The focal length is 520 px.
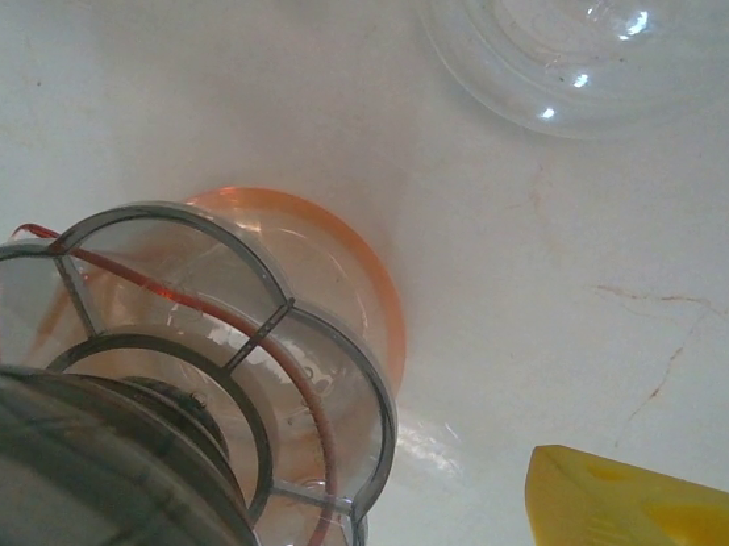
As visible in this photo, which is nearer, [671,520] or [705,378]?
[671,520]

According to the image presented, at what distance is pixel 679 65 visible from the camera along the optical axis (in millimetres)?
161

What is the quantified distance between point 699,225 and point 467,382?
0.091 m

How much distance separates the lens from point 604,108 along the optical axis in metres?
0.165

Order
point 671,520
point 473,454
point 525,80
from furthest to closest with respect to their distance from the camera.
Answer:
1. point 473,454
2. point 525,80
3. point 671,520

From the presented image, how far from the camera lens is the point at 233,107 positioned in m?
0.171

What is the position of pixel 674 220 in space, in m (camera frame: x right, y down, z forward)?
(0.100, -0.017, 0.170)

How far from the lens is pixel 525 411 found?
0.187 m

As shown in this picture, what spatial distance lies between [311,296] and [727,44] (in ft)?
0.491

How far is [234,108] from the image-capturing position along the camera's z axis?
17.1cm

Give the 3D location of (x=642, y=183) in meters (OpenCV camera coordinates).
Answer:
(0.089, -0.029, 0.169)

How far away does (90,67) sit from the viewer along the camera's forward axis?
0.171 metres

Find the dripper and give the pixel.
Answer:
[162, 416]

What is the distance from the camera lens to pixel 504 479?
0.632ft

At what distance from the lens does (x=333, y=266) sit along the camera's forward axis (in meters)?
0.178

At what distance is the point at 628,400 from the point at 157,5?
208 millimetres

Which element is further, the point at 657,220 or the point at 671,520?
the point at 657,220

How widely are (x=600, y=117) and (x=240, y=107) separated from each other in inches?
4.55
